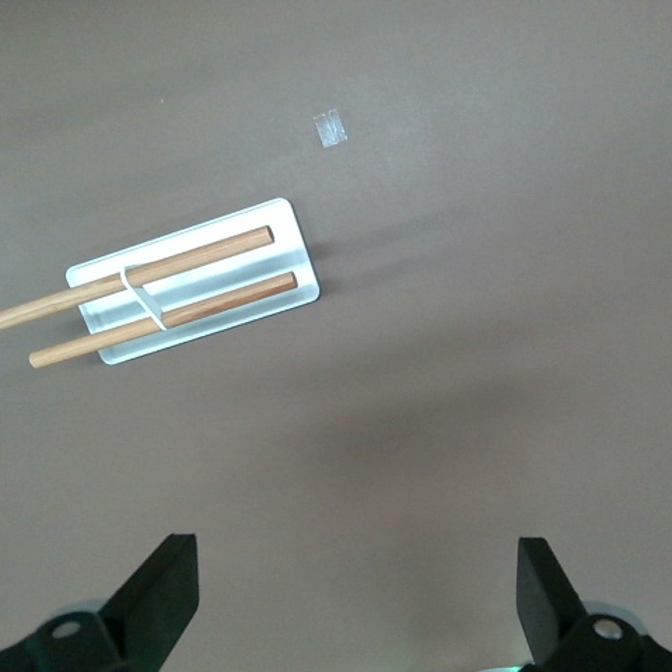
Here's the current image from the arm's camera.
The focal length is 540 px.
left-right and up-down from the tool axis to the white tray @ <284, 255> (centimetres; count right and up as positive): -9.9, 11.5
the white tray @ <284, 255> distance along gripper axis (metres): 0.389
